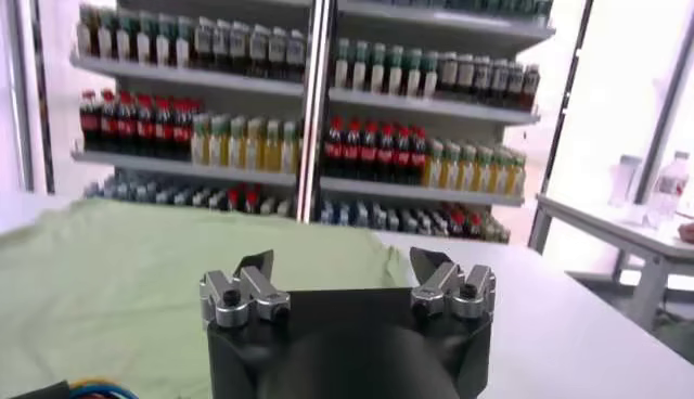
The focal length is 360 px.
Operator: Is the camera more than 0.89 m away from point 620,71?
[A] Yes [B] No
Robot: [A]
Operator: Where along the depth axis is point 615,158, counting from the camera?
[A] 1.37 m [B] 2.28 m
Robot: [B]
Operator: Distance from camera: which is greater, point 92,84 or point 573,106?
[A] point 573,106 [B] point 92,84
Robot: [A]
Operator: What distance is point 643,46 from the camera at?
[A] 7.34 m [B] 2.04 m [C] 1.08 m [D] 3.87 m
Robot: [B]
